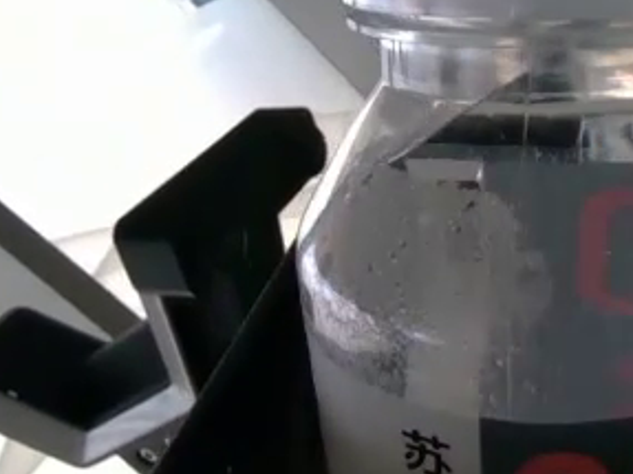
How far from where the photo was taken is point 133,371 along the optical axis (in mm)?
338

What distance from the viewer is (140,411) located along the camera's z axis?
0.33 m

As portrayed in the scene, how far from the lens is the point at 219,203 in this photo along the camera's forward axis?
9.96 inches

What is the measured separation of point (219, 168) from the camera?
0.26m
